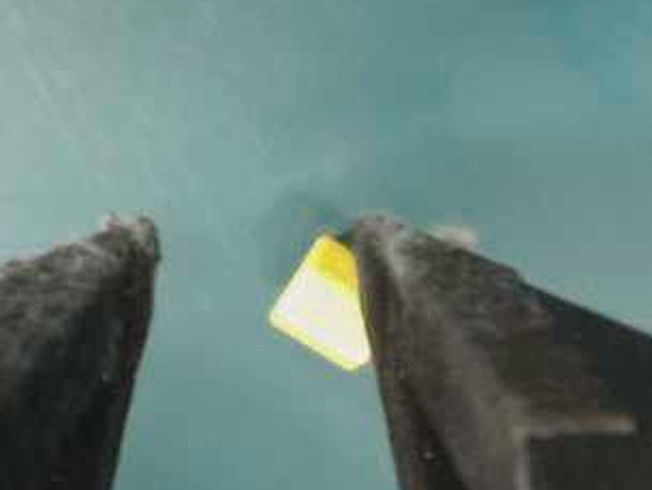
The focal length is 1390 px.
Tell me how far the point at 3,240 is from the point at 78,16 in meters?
0.039

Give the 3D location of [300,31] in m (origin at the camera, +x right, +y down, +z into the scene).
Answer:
(-0.004, -0.033, 0.215)

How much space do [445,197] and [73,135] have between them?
2.38 inches

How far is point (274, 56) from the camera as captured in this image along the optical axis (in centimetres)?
21.6

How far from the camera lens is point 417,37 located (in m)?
0.215

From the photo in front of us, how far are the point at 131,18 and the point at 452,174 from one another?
0.056 m

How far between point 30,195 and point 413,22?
68 millimetres

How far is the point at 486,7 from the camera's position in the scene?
21.3 centimetres

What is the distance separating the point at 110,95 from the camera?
219 millimetres

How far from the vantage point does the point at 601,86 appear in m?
0.218

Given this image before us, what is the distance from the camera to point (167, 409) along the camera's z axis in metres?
0.233

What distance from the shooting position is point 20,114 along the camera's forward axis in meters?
0.221

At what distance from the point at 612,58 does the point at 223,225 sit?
0.219 ft

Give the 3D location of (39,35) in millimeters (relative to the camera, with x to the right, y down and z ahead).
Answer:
(-45, -33, 217)

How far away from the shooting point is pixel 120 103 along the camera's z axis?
22.0cm

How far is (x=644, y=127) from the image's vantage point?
220 mm

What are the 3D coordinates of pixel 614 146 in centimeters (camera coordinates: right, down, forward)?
(4.6, -1.6, 22.1)

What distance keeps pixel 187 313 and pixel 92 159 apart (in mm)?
30
